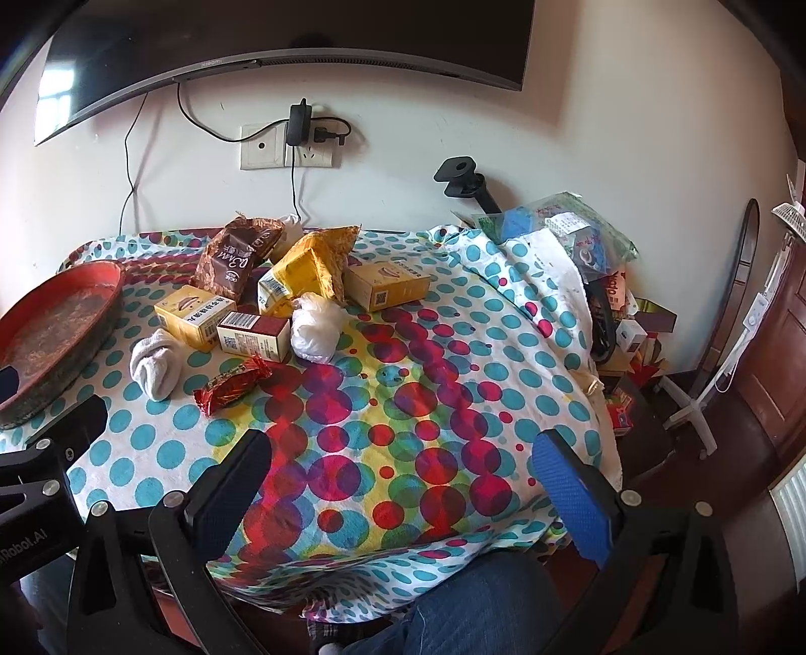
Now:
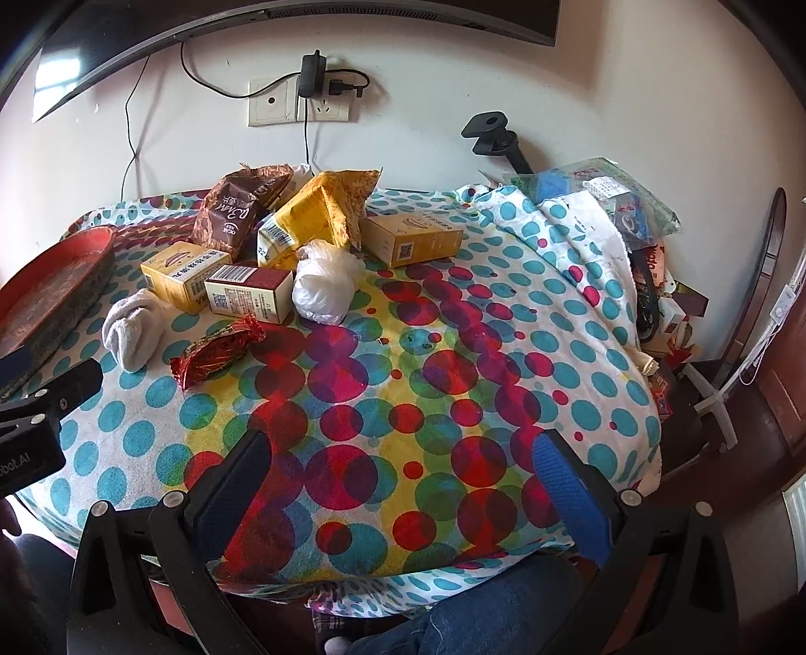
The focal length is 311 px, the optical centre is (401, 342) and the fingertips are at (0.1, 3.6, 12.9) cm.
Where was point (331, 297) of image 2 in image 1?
[322, 343]
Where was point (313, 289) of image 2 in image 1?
[308, 337]
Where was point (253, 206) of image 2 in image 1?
[251, 256]
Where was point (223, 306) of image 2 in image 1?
[233, 347]
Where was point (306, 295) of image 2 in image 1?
[303, 342]
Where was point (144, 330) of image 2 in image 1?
[169, 367]
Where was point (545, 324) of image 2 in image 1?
[498, 356]
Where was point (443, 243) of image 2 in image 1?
[413, 289]
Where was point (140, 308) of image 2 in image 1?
[164, 348]
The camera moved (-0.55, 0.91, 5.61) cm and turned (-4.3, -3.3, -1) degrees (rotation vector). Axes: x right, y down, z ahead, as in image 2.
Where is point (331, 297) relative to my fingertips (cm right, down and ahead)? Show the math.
Match in image 1: (322, 343)
Lens distortion: small
Without the rotation = (322, 343) rotated by (4.3, 3.3, 1) degrees = (341, 319)
Parallax in y = 319 - 297 = 22 px
Pixels from centre = 319 - 342 = -23 px
Depth = (focal length × move down - pixels from centre × move ahead) / parallax = (311 × 0.91 - (-23) × 5.61) / 22 = (283.01 - (-129.03)) / 22 = 412.04 / 22 = 18.7 cm
Right of the camera = (x - centre x) × depth / focal length = (331 - 401) × 18.7 / 311 = -4.2 cm
Down from the camera = (y - centre y) × depth / focal length = (297 - 342) × 18.7 / 311 = -2.7 cm
From the fingertips = (right, down, depth) - fingertips = (-4.2, -2.7, 18.7) - (0.1, 3.6, 12.9) = (-4.3, -6.3, 5.8) cm
Would closing now pinch that exact spot? no
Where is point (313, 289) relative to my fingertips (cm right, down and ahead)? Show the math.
Match in image 1: (308, 337)
Lens distortion: too large to triangulate
Estimated depth ≈ 17.8 cm
Right of the camera ≈ -5.3 cm
Down from the camera ≈ -3.1 cm
From the fingertips = (right, down, depth) - fingertips = (-5.3, -3.1, 17.8) - (0.1, 3.6, 12.9) = (-5.4, -6.7, 4.9) cm
Would closing now pinch that exact spot? no
